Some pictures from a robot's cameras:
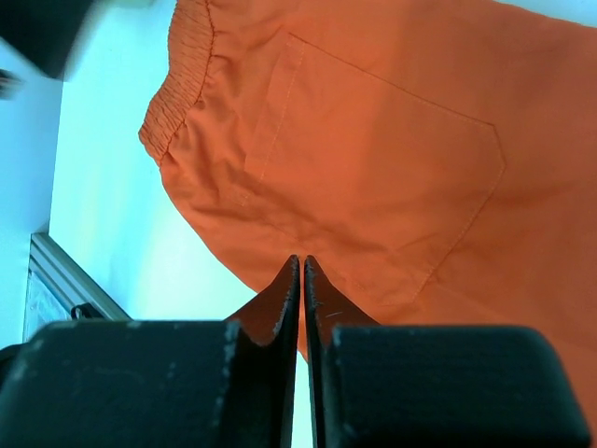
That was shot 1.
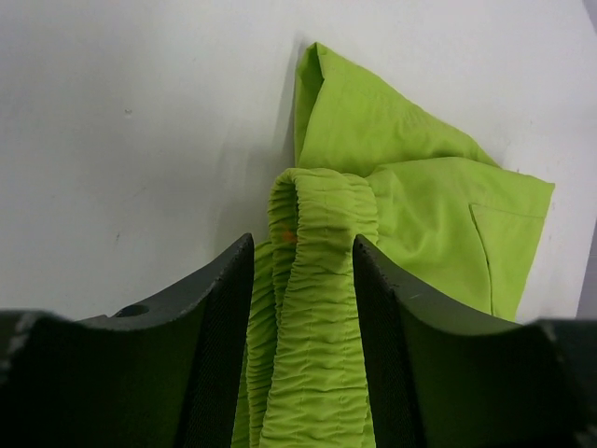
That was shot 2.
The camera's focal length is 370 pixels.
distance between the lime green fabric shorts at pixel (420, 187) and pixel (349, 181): 10.4cm
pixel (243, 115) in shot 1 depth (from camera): 28.6cm
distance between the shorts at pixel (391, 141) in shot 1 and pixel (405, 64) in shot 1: 4.7cm
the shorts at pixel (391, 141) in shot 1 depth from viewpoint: 23.8cm
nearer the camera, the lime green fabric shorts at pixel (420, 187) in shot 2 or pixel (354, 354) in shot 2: Pixel (354, 354) in shot 2
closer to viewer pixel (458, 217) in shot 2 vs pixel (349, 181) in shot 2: Pixel (349, 181) in shot 2
